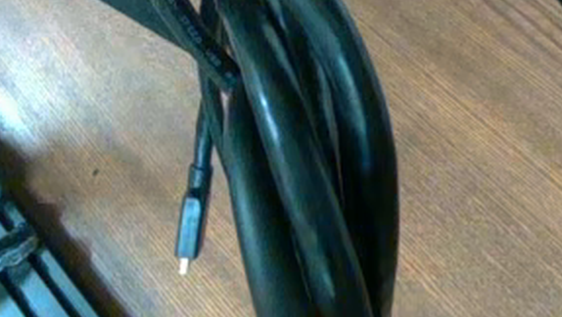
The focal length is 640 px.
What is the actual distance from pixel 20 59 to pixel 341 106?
475 mm

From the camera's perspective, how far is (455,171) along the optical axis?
1.311 feet

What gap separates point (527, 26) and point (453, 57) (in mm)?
58

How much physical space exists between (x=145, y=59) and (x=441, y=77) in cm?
21.8

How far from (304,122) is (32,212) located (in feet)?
1.340

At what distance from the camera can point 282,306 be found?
3.18 inches

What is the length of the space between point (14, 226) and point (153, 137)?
0.104m

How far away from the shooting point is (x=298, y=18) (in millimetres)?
88

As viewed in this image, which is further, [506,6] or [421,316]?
[506,6]

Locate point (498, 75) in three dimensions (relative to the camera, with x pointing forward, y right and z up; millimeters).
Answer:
(419, 149, 57)

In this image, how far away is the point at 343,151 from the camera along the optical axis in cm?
9.1

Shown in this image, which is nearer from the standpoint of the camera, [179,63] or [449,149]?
[449,149]

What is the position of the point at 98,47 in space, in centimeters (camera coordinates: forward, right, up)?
(49.9, -13.6, 8.4)

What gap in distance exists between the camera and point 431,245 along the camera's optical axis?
385mm

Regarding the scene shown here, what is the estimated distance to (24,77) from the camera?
503mm

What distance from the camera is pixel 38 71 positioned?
0.503m

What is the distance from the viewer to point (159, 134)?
0.458 metres

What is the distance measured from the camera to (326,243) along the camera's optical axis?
8.2 cm

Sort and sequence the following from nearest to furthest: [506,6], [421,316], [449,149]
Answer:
[421,316] → [449,149] → [506,6]

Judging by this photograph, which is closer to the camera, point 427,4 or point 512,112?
point 512,112

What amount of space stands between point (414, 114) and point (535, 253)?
120 millimetres

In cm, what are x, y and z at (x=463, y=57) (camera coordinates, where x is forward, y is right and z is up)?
(43.0, 12.8, 7.0)

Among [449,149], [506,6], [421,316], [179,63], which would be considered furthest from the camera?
[179,63]
